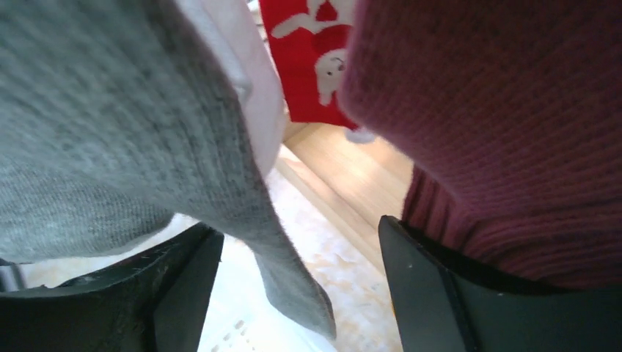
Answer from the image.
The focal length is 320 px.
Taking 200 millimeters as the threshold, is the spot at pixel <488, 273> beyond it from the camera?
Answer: No.
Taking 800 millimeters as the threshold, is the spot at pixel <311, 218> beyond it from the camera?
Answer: No.
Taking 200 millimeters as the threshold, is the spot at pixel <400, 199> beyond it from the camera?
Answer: Yes.
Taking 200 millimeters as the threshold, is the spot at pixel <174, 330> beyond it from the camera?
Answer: No.
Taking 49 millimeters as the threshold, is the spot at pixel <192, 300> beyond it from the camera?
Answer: Yes.
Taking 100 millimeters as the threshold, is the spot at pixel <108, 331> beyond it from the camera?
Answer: No.
